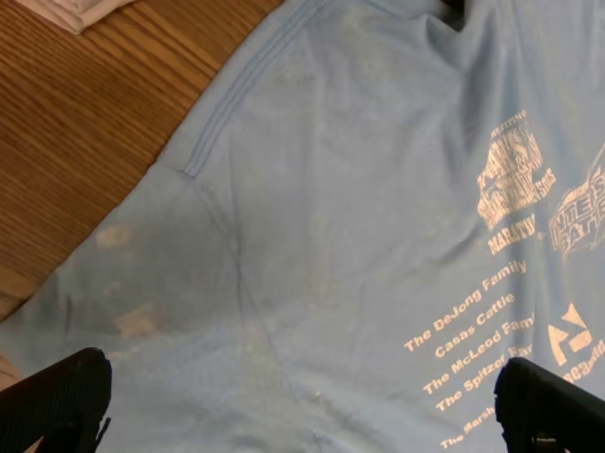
Query: In terms of distance to the camera, which is greater: pixel <429, 432> or pixel <46, 243>?
Result: Pixel <429, 432>.
Query: In terms of distance to the camera, which is greater: pixel <271, 196> or pixel <473, 257>?
Result: Pixel <473, 257>.
Query: In terms of distance to the camera, which is greater: pixel <116, 214> or pixel <373, 186>?
Result: Pixel <373, 186>.
Query: Work out how far the blue fabric near <318, 215> is from the camera's viewpoint.
Result: 26.3 cm.
Query: Could you tell me how far apart pixel <116, 214> and the blue fabric near <318, 215> really are?
Result: 12.0 cm.
Query: Is pixel <4, 185> nearer than 40 cm to the camera or not? Reply YES or NO.
Result: YES.
